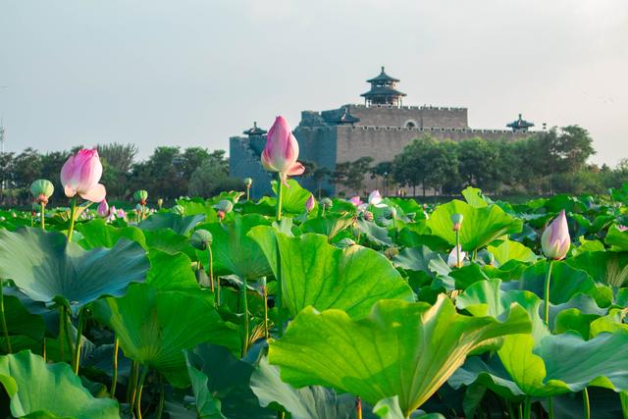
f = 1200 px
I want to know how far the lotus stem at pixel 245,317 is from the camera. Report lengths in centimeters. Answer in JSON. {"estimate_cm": 335.6}
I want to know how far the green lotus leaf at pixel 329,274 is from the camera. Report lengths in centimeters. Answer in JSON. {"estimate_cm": 331.9}
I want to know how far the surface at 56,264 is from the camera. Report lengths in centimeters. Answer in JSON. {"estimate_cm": 334.2}
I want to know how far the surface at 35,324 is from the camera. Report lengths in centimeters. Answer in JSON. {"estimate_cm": 333.6}
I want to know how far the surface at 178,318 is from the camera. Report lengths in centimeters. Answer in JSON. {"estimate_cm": 332.4}
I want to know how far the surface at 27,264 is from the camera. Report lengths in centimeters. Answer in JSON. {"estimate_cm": 333.7}
